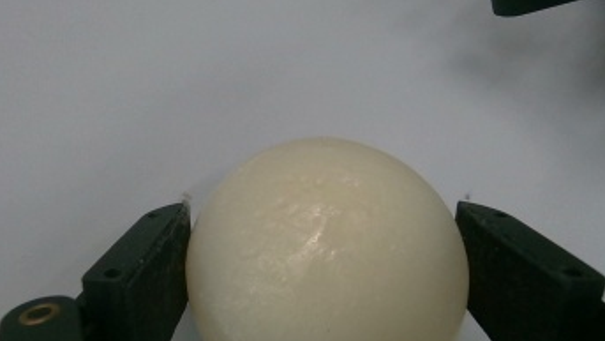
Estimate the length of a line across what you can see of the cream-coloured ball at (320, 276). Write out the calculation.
Physical size ~ 5.7 cm
Endpoints: (187, 276), (466, 276)
Size in the image = 466 - 187 = 279 px
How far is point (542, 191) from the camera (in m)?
0.136
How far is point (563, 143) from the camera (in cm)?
14.7
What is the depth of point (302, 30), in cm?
17.0
